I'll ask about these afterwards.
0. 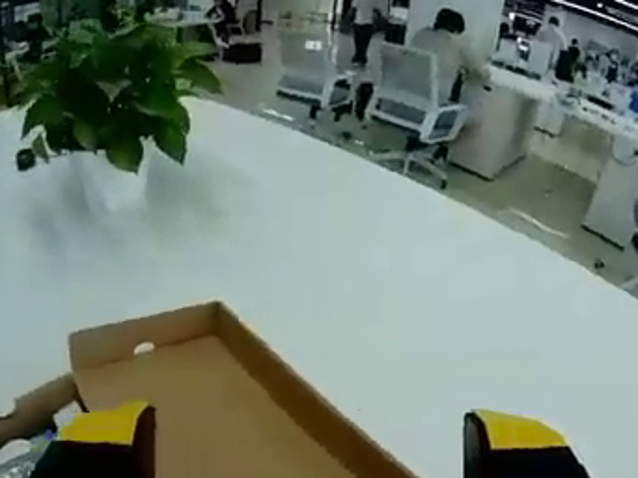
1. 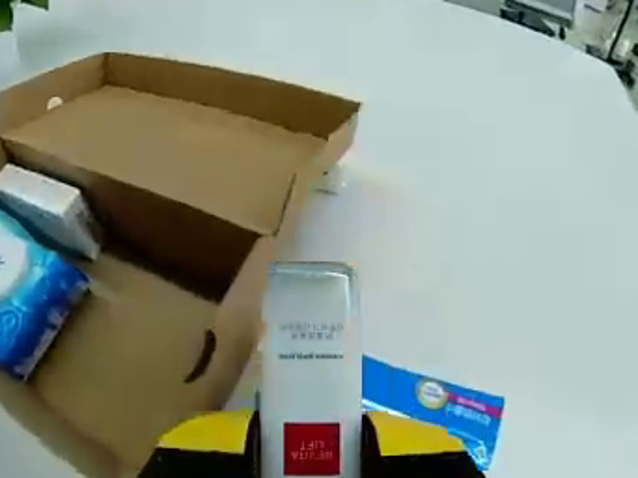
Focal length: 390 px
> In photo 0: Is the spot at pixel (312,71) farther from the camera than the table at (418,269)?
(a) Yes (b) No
a
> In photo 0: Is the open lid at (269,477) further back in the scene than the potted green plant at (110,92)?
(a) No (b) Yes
a
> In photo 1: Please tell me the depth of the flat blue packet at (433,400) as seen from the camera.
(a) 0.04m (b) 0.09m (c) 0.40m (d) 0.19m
d
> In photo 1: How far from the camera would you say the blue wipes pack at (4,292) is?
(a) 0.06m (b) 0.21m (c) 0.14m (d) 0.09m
b
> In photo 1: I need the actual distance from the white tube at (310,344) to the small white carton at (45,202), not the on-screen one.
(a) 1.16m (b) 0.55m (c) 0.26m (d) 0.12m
c
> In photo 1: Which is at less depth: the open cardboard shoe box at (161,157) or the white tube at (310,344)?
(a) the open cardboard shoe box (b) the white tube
b
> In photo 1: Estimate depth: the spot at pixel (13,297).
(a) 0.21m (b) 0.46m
a
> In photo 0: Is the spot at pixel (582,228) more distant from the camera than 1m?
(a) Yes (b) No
a
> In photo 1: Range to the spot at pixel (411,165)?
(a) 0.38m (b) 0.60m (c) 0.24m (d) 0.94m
a
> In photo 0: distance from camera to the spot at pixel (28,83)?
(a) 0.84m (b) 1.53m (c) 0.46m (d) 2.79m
c
